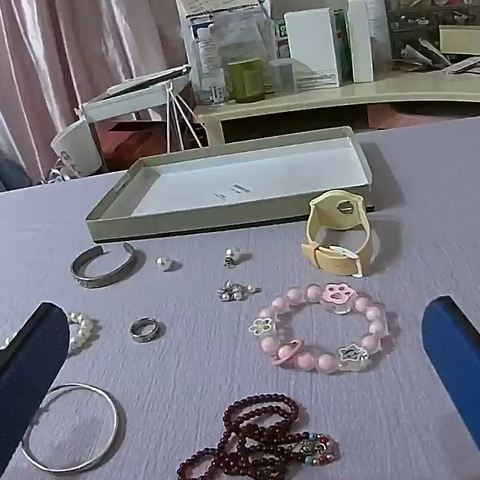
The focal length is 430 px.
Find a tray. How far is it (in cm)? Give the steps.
Position in the image: (248, 183)
Endpoints: (94, 208), (368, 165)
Apparent size = √((368 − 94)² + (208 − 165)²) = 277 px
Actual size ≈ 31.8 cm
Distance from the camera = focal length × actual size ÷ apparent size = 430 × 31.8 ÷ 277 = 49.4 cm
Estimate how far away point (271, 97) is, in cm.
97.0
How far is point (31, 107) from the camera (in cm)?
123.1
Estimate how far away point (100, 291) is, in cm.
35.0
